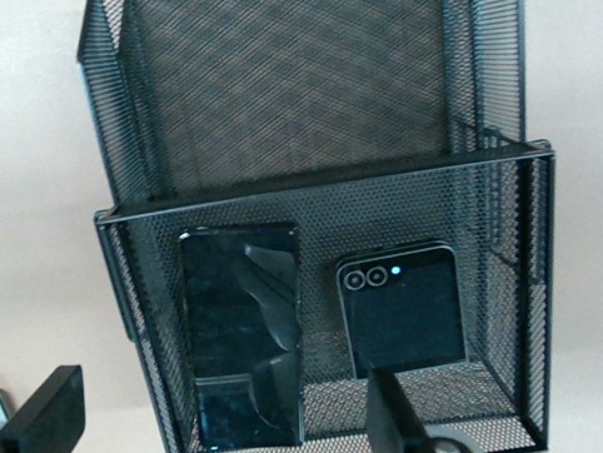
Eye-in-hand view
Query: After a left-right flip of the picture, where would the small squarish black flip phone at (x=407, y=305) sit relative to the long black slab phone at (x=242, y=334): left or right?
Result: left
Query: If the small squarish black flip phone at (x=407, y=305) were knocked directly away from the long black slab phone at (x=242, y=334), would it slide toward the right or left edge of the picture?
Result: right
